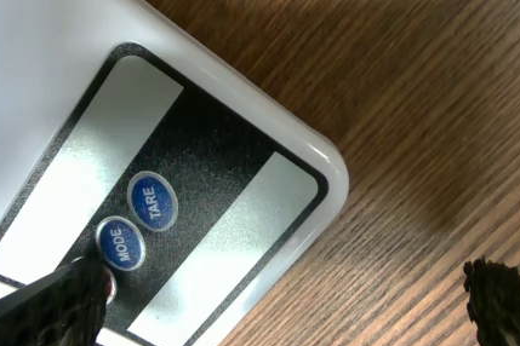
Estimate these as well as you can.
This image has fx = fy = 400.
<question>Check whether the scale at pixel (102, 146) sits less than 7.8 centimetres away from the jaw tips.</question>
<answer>yes</answer>
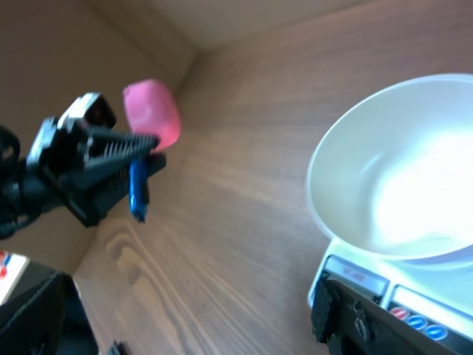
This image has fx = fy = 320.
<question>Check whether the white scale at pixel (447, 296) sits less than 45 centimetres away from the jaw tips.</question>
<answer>yes</answer>
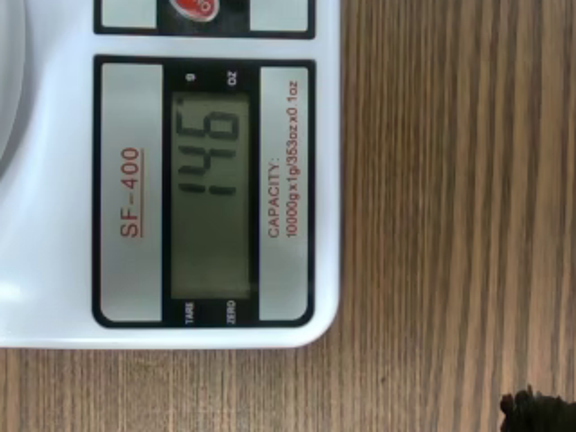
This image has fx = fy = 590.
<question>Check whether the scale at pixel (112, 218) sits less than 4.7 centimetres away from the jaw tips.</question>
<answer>no</answer>
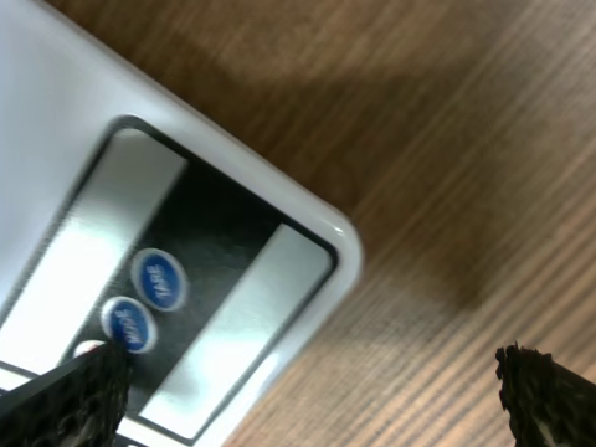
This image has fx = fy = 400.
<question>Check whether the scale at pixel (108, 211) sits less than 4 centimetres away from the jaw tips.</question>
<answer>no</answer>
